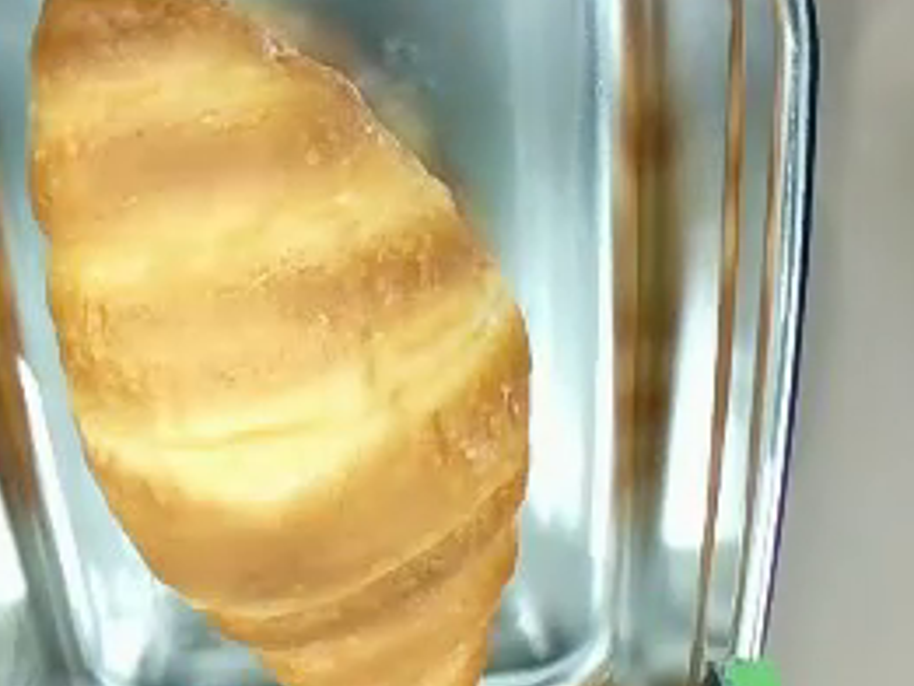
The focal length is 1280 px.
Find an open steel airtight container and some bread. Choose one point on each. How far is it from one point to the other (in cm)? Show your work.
Open steel airtight container: pixel (754, 166), depth ≈ 15.7 cm
Bread: pixel (281, 393), depth ≈ 16.9 cm
Difference in the image plane ≈ 6.8 cm
Depth difference = 16.9 - 15.7 = 1.2 cm
Total distance = sqrt(difference in the image plane^2 + depth difference^2) = sqrt(6.8^2 + 1.2^2) = 6.9 cm
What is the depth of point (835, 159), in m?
0.207
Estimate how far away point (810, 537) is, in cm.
24.0
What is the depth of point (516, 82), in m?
0.198
